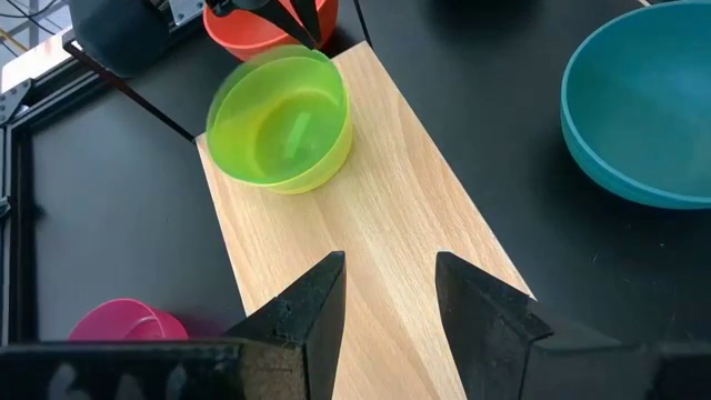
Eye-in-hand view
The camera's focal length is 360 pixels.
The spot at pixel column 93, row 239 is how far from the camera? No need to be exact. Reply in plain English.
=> Looks like 41 cm.
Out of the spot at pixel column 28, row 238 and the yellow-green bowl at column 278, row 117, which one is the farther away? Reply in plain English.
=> The spot at pixel column 28, row 238 is more distant.
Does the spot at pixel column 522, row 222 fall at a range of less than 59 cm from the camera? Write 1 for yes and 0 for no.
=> 1
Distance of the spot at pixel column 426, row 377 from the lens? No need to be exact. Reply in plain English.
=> The camera is 24 cm from the spot at pixel column 426, row 377.
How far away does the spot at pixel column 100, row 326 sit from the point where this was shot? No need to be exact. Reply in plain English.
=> Depth: 34 cm.
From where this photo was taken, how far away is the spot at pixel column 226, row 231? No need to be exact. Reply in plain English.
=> Approximately 32 cm.
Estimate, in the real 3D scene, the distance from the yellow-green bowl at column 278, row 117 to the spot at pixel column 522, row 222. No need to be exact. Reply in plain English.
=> I get 23 cm.
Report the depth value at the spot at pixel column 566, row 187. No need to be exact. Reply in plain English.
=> Roughly 30 cm from the viewpoint.
